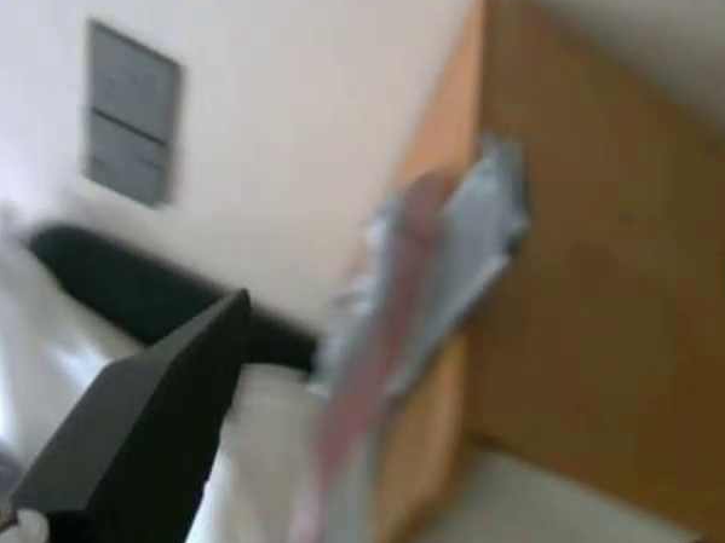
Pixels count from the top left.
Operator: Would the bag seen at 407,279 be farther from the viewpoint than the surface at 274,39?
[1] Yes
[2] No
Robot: [2]
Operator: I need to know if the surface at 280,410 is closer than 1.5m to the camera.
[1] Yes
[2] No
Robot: [1]
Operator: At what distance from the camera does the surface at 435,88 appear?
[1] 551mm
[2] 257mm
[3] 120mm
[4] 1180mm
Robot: [1]
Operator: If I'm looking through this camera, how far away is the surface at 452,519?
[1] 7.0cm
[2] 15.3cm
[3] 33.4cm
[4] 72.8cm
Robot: [3]
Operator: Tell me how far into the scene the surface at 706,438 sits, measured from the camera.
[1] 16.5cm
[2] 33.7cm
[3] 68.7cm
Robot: [2]
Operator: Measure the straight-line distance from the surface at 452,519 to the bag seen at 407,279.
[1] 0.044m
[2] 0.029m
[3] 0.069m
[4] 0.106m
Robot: [4]
